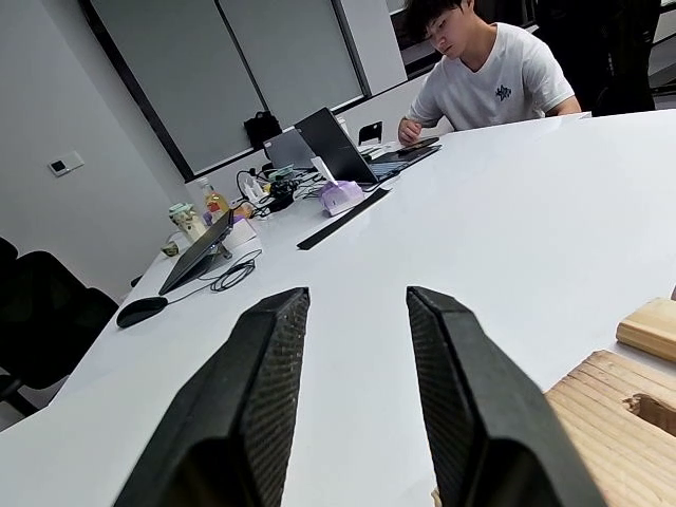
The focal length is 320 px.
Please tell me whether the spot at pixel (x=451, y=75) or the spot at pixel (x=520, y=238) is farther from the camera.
spot at pixel (x=451, y=75)
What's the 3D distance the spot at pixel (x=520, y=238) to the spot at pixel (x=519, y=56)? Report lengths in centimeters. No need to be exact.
85
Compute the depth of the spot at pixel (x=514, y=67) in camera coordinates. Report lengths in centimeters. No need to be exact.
94
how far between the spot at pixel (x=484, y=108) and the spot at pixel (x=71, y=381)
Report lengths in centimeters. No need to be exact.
126
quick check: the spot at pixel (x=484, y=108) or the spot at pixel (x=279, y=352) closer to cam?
spot at pixel (x=279, y=352)
